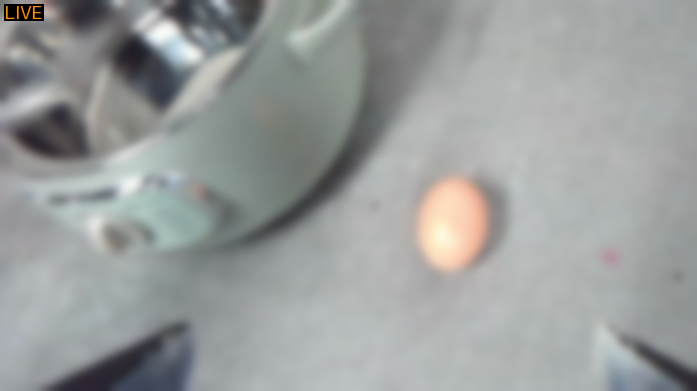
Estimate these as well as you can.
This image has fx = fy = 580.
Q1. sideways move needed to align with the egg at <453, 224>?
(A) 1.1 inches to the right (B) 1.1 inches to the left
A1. A

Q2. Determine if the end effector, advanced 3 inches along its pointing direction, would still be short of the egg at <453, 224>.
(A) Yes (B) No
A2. A

